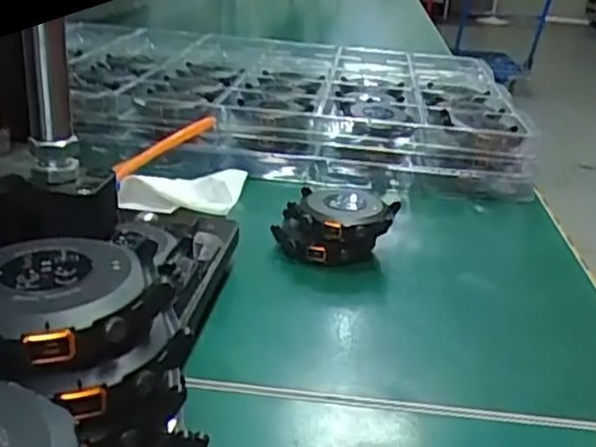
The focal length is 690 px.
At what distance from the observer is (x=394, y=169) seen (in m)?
0.463

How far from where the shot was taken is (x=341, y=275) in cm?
34.6

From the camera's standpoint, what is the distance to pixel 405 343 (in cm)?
29.9

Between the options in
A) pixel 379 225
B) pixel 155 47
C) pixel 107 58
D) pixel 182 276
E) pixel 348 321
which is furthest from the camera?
pixel 155 47

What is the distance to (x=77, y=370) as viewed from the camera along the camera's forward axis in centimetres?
15.5

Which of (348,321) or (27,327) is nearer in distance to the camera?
(27,327)

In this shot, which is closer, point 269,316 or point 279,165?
point 269,316

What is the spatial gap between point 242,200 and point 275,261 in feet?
0.338

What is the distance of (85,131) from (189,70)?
5.36 inches

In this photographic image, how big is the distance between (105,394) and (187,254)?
0.466 ft

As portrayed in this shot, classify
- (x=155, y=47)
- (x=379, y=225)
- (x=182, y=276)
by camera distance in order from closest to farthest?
(x=182, y=276) → (x=379, y=225) → (x=155, y=47)

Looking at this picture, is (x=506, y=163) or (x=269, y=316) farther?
(x=506, y=163)

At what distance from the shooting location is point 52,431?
11.9cm

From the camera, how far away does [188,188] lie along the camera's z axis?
1.414ft

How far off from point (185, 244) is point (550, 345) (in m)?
0.167

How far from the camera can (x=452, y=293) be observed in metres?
0.342

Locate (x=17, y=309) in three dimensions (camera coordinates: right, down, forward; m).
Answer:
(-0.061, 0.019, 0.152)

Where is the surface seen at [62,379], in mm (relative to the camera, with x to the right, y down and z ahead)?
(-52, 34, 153)

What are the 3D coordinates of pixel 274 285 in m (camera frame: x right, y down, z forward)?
(-0.012, 0.031, 0.341)

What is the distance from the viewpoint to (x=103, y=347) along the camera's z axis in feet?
0.506

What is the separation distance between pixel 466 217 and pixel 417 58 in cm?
28.2

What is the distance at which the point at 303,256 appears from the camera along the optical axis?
35.5 cm

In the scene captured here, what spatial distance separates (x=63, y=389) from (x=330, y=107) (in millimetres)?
382
